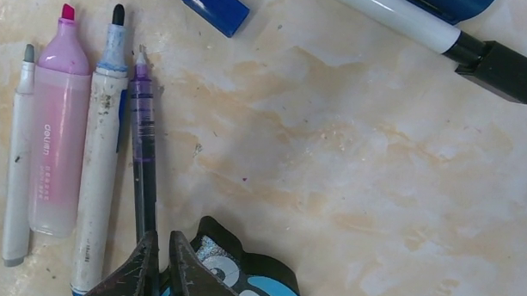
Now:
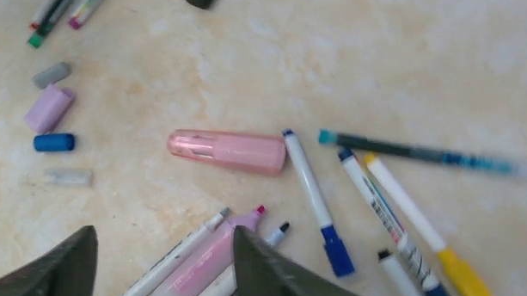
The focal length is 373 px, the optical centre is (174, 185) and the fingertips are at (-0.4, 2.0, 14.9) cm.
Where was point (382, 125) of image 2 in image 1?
out of view
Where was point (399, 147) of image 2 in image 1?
out of view
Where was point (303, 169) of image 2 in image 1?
out of view
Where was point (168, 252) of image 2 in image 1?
[8, 159]
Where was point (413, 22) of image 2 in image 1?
out of view
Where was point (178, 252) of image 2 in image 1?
[14, 152]
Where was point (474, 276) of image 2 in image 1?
out of view
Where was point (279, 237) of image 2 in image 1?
[123, 36]
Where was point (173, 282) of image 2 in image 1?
[35, 193]
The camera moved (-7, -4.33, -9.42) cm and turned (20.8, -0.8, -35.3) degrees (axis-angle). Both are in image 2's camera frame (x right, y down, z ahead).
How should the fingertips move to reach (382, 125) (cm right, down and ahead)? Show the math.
Same point in image 1: out of view, so can't triangulate
Depth by eye ≈ 25.8 cm
Right of the camera = (x - centre x) × depth / focal length = (382 - 174) × 25.8 / 373 = 14.4 cm
Down from the camera = (y - centre y) × depth / focal length = (125 - 185) × 25.8 / 373 = -4.2 cm
Offset = (right, down, depth) - fingertips = (14.4, -4.2, 25.8) - (-0.4, 2.0, 14.9) = (14.8, -6.2, 10.9) cm
Between the fingers? no
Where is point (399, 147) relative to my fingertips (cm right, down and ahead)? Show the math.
Same point in image 1: out of view, so can't triangulate
Depth by eye ≈ 24.6 cm
Right of the camera ≈ 15.0 cm
Down from the camera ≈ -2.6 cm
Offset = (right, down, depth) - fingertips = (15.0, -2.6, 24.6) - (-0.4, 2.0, 14.9) = (15.4, -4.6, 9.7) cm
Between the fingers? no
